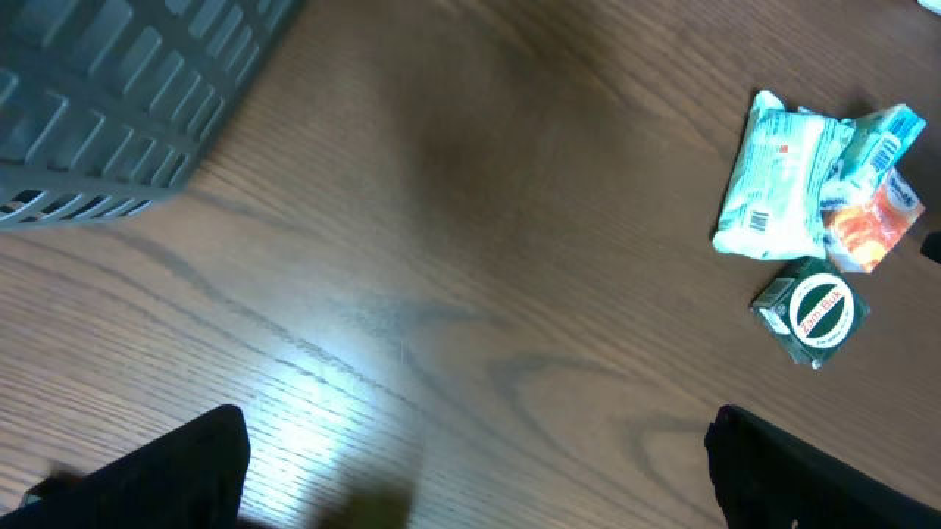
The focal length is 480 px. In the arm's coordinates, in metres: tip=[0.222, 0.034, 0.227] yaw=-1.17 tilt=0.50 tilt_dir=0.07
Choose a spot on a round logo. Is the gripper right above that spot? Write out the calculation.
Round logo: pixel (821, 310)
Going straight down, the gripper lands at: (412, 317)
Error right in the image ≈ 0.301 m
Error up in the image ≈ 0.006 m
Image right, in the arm's axes = (cos(yaw), sin(yaw)) = (cos(-1.17), sin(-1.17)) = (0.390, -0.921)
Image up, in the arm's axes = (-sin(yaw), cos(yaw)) = (0.921, 0.390)
Move = error right * image right + error up * image up = 0.301 * (0.390, -0.921) + 0.006 * (0.921, 0.390) = (0.123, -0.275) m
Goal = tip + move = (0.222, 0.034) + (0.123, -0.275) = (0.345, -0.241) m
Length of the move = sqrt(0.123^2 + (-0.275)^2) = 0.301 m
Lined up (within 0.02 m)? 0.301 >= 0.02, so no
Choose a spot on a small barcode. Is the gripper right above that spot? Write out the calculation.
Small barcode: pixel (884, 159)
Going straight down, the gripper lands at: (412, 317)
Error right in the image ≈ 0.323 m
Error up in the image ≈ 0.114 m
Image right, in the arm's axes = (cos(yaw), sin(yaw)) = (cos(-1.17), sin(-1.17)) = (0.390, -0.921)
Image up, in the arm's axes = (-sin(yaw), cos(yaw)) = (0.921, 0.390)
Move = error right * image right + error up * image up = 0.323 * (0.390, -0.921) + 0.114 * (0.921, 0.390) = (0.231, -0.253) m
Goal = tip + move = (0.222, 0.034) + (0.231, -0.253) = (0.453, -0.219) m
Length of the move = sqrt(0.231^2 + (-0.253)^2) = 0.343 m
Lined up (within 0.02 m)? 0.343 >= 0.02, so no
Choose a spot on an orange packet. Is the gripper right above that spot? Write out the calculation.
Orange packet: pixel (868, 227)
Going straight down, the gripper lands at: (412, 317)
Error right in the image ≈ 0.333 m
Error up in the image ≈ 0.068 m
Image right, in the arm's axes = (cos(yaw), sin(yaw)) = (cos(-1.17), sin(-1.17)) = (0.390, -0.921)
Image up, in the arm's axes = (-sin(yaw), cos(yaw)) = (0.921, 0.390)
Move = error right * image right + error up * image up = 0.333 * (0.390, -0.921) + 0.068 * (0.921, 0.390) = (0.192, -0.280) m
Goal = tip + move = (0.222, 0.034) + (0.192, -0.280) = (0.414, -0.246) m
Length of the move = sqrt(0.192^2 + (-0.280)^2) = 0.340 m
Lined up (within 0.02 m)? 0.340 >= 0.02, so no
